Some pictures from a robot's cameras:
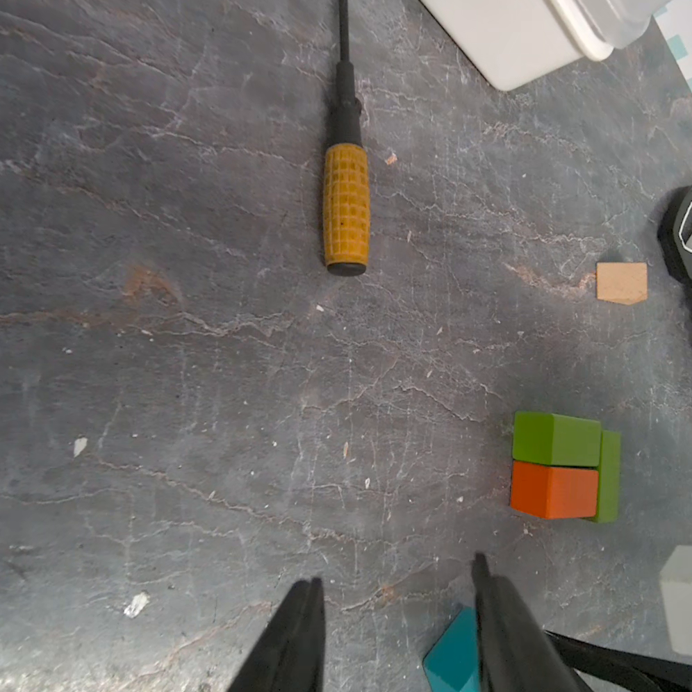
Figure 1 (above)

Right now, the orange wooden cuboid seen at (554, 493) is 224 mm from the gripper tips.
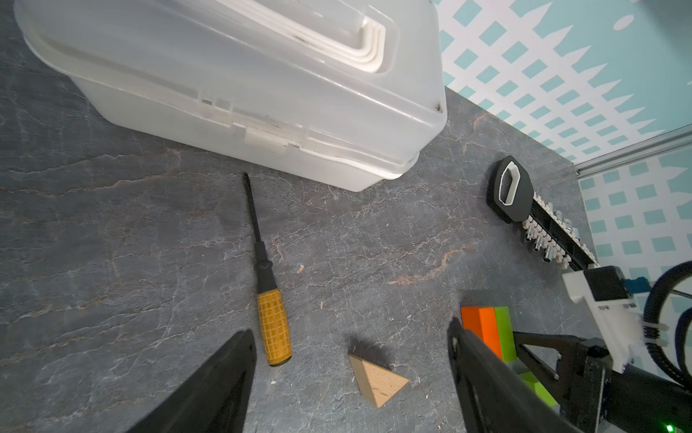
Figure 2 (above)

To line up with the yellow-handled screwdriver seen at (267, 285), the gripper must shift left.
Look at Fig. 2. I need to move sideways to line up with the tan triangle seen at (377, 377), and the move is 26 mm to the right.
